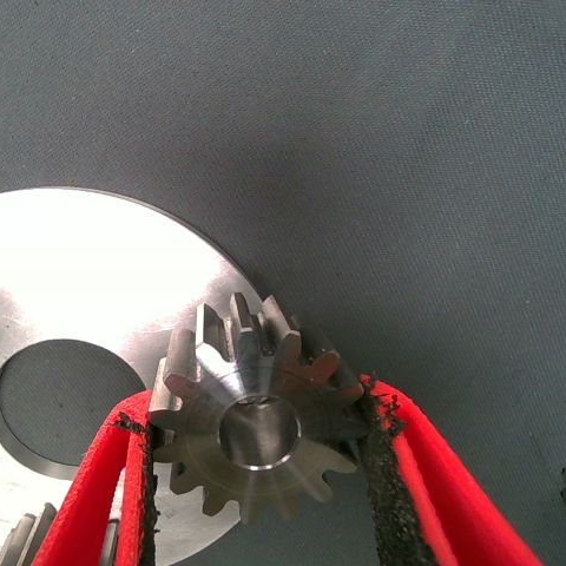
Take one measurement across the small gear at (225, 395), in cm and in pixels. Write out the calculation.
Physical size ≈ 3.8 cm
Opposite edges: (168, 351), (324, 473)
Size in the image = sqrt((324 - 168)^2 + (473 - 351)^2) = 198 px
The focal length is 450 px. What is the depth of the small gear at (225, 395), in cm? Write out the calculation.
Depth = focal length * physical size / size in the image = 450 * 3.8 / 198 = 8.6 cm
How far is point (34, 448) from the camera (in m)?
0.150
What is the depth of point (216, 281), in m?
0.128
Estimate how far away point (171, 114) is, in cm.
12.3
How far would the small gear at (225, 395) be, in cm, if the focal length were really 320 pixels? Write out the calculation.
Depth = focal length * physical size / size in the image = 320 * 3.8 / 198 = 6.1 cm
